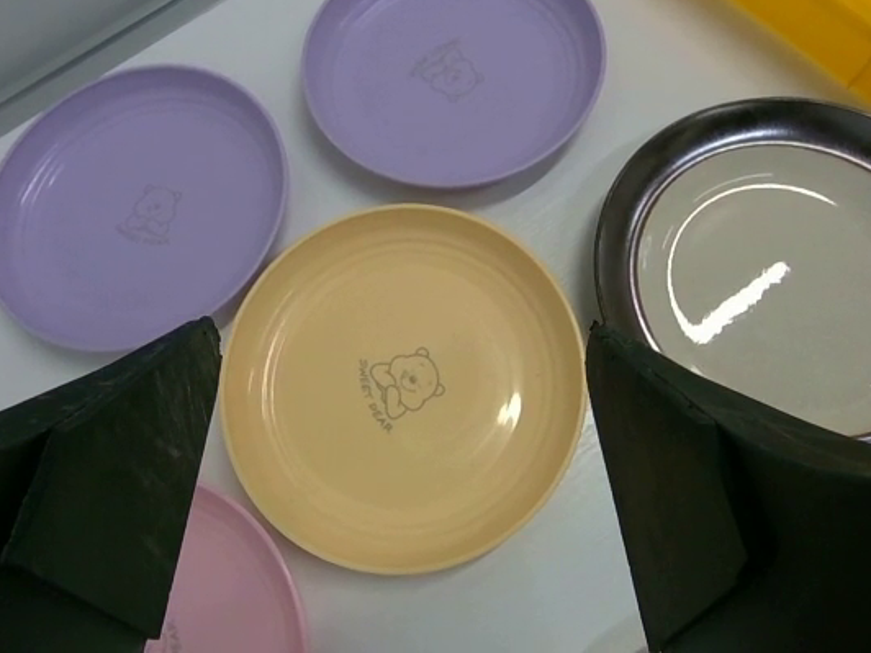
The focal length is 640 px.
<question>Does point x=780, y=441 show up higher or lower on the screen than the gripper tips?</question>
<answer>In the 2D image, point x=780, y=441 appears lower than the gripper tips.</answer>
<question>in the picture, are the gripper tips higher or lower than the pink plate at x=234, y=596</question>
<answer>In the picture, the gripper tips appear higher than the pink plate at x=234, y=596.</answer>
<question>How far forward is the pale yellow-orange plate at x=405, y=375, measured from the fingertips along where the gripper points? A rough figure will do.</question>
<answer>Looks like 0.10 m.</answer>
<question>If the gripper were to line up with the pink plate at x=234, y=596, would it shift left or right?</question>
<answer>Left, I think.</answer>
